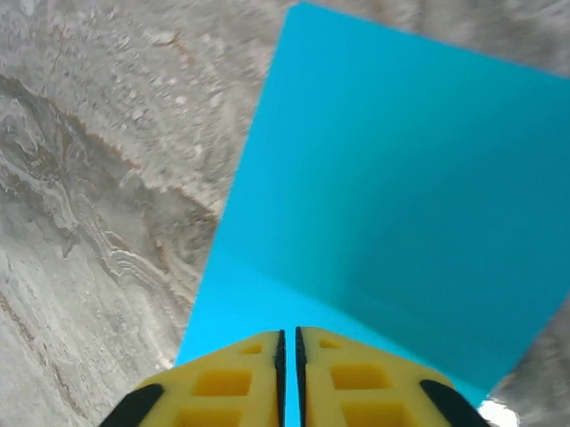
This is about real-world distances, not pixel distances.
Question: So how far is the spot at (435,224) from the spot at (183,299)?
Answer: 9.8 cm

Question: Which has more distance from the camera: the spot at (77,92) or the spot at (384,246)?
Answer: The spot at (77,92)

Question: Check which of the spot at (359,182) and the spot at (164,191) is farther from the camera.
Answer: The spot at (164,191)

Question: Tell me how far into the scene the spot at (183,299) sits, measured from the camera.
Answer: 13.8 cm

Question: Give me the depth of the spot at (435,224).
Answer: 9.2 cm

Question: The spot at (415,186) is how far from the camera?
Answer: 9.3 cm

